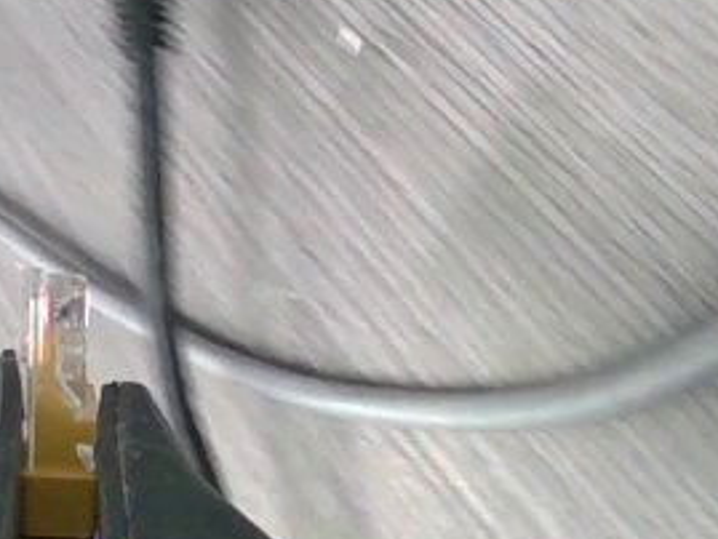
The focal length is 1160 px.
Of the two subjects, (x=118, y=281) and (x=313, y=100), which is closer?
(x=313, y=100)

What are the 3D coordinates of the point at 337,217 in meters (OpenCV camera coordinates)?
(-0.004, -0.009, 0.206)

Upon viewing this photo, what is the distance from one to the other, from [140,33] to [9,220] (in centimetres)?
11.9

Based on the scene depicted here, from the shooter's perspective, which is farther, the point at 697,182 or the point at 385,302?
the point at 385,302

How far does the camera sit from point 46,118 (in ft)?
0.90

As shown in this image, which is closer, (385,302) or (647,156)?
(647,156)

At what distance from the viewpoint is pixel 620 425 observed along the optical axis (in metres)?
0.17

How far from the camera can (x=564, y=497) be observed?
18.2 centimetres

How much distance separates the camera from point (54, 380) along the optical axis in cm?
12.3

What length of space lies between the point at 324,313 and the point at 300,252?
12 millimetres

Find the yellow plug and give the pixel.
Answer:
(57, 326)

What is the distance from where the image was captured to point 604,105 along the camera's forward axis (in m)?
0.16

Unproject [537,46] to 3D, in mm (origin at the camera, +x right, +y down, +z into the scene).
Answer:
(24, -31, 169)

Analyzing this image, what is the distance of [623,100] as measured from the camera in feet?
0.53

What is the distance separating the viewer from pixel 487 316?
18.5 cm

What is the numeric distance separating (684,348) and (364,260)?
0.194ft

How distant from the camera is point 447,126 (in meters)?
0.18

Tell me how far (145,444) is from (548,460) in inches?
3.43
